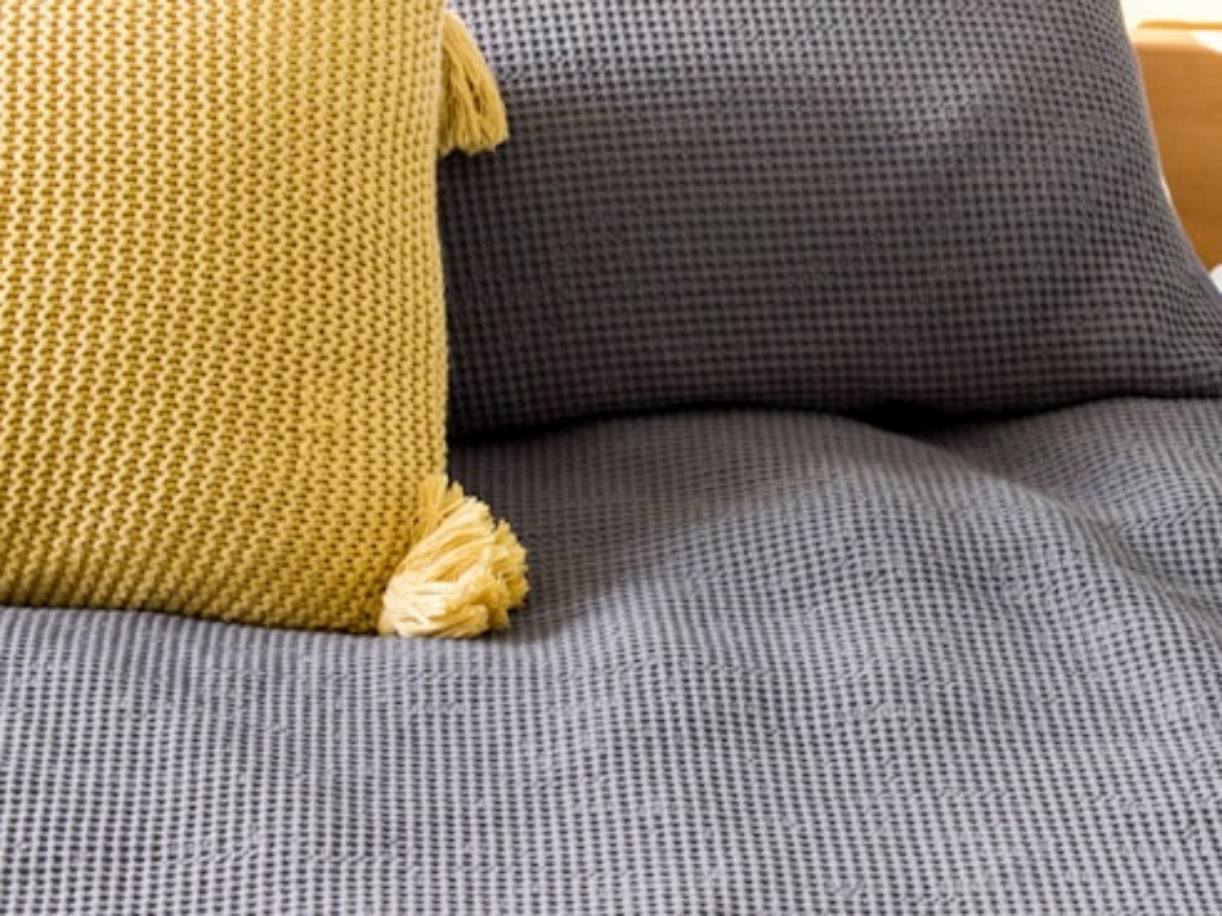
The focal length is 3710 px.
What's the actual width across the yellow tassel at pixel (454,571) in feet? Leave out the unit.
0.2
So how far away from us is the yellow tassel at pixel (454,571) in this picture in feet? Leave out the unit.
5.0
